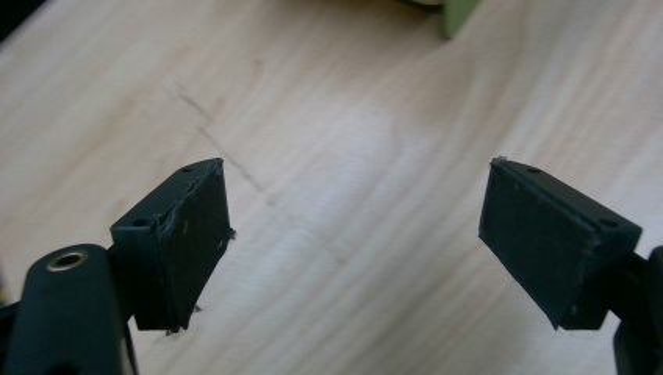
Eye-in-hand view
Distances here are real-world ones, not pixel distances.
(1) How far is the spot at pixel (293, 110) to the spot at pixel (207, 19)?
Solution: 11.4 cm.
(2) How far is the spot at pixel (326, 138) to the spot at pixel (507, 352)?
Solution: 12.3 cm.
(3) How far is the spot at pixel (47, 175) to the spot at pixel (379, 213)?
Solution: 23.3 cm.
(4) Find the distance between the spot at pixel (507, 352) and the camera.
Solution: 12.6 cm.
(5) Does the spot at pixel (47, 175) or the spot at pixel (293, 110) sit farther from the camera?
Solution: The spot at pixel (47, 175).
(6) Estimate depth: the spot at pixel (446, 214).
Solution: 14.8 cm.
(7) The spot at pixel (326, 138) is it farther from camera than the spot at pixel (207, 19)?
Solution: No.
